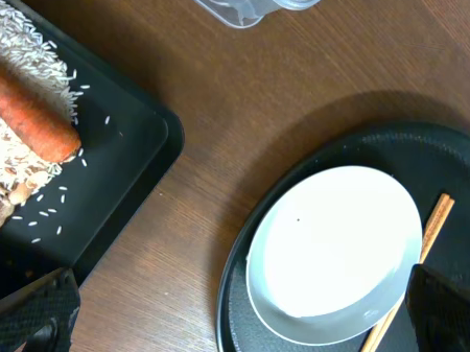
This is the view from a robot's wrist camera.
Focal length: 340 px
Question: For someone looking through this camera's viewfinder, is the carrot on their right or left?
Answer: left

Question: Suppose a robot drags the carrot a little to the right. Relative to the image, is that away from the centre or toward the centre?
Answer: toward the centre

